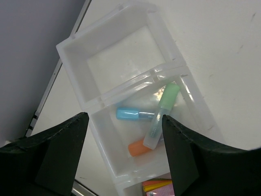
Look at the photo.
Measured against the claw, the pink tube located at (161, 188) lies right.
